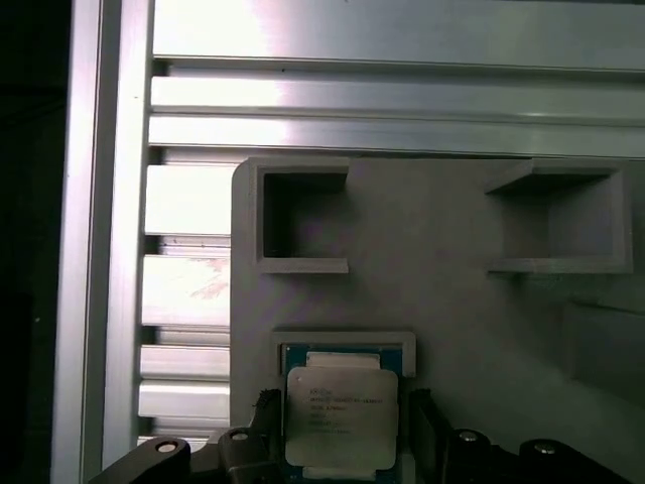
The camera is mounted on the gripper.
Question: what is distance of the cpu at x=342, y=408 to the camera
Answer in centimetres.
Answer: 15.2 cm

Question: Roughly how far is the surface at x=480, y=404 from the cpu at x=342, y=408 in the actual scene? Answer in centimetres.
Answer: 6.1 cm

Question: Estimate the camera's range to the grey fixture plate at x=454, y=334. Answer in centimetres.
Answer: 16.8 cm

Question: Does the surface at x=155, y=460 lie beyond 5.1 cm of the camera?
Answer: yep

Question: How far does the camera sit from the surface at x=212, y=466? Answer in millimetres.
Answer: 103 mm

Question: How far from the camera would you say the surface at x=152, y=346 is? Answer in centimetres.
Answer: 17.6 cm

